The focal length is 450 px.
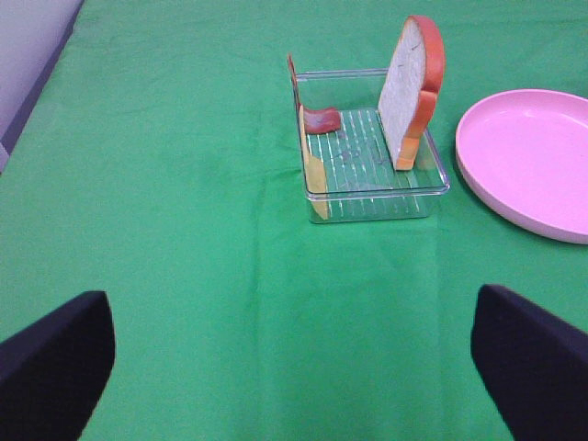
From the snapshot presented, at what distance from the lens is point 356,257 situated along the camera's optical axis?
42.0 cm

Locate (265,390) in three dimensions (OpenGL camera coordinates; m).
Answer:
(-0.020, -0.143, -0.345)

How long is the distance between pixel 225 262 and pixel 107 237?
117mm

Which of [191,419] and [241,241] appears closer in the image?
[191,419]

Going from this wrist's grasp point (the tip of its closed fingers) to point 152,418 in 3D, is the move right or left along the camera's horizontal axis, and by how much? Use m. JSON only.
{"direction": "left", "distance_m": 0.101}

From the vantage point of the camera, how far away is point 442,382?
1.143 ft

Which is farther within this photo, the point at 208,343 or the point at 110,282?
the point at 110,282

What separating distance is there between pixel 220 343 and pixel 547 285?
0.29 m

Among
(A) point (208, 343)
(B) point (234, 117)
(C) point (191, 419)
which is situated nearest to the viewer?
(C) point (191, 419)

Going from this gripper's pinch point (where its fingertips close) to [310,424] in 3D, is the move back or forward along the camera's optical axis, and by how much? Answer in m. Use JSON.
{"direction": "forward", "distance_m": 0.208}

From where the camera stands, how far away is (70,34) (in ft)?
2.23

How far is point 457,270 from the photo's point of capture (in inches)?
16.24

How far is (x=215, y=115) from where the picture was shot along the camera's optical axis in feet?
1.81

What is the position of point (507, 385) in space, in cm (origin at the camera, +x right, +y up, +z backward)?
(5.0, -4.3, -10.6)

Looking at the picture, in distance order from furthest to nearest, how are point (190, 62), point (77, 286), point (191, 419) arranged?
point (190, 62) > point (77, 286) > point (191, 419)

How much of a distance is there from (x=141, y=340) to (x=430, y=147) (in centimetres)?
31.9

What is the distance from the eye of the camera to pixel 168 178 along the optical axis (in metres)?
0.48

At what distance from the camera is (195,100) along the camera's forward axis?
1.870 feet

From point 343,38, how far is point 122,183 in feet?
1.25

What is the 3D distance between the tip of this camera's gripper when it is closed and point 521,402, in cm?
5.6

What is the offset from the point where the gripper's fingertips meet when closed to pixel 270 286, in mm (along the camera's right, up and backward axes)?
(-19, -44, -280)

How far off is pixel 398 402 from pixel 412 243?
14.8 cm

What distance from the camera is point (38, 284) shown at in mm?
402

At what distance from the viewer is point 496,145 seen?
0.51 metres

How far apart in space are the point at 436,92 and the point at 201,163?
25.3cm

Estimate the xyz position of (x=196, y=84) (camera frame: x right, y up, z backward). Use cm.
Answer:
(-12.5, 15.0, -59.1)

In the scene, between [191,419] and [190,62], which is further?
[190,62]
